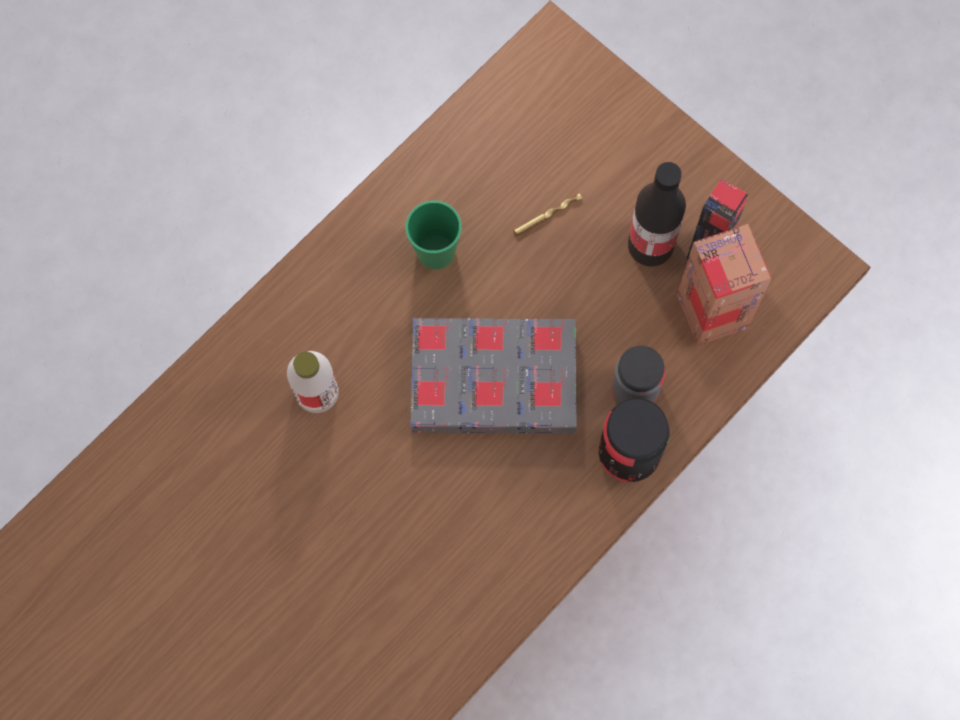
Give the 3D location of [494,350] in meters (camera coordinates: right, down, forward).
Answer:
(0.018, -0.012, 2.033)

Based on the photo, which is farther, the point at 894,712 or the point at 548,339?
the point at 894,712

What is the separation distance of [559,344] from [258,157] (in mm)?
980

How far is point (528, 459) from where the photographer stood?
2026mm

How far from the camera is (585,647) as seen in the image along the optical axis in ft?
8.445

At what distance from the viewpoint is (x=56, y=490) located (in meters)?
2.022

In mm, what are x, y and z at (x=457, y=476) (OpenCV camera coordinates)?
(-28, 144, 2021)

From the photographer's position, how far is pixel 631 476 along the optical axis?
1.980 meters

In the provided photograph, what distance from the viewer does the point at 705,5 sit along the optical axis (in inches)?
113.96

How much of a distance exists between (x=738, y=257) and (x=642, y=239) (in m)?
0.162

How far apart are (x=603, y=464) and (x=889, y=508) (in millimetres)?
815

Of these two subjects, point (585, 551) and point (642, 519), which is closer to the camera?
point (585, 551)

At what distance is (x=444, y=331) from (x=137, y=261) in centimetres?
91.3

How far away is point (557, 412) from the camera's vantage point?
79.12 inches

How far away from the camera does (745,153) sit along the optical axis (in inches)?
110.72

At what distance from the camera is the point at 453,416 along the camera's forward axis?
2010 mm

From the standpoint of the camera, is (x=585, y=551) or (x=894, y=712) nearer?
(x=585, y=551)
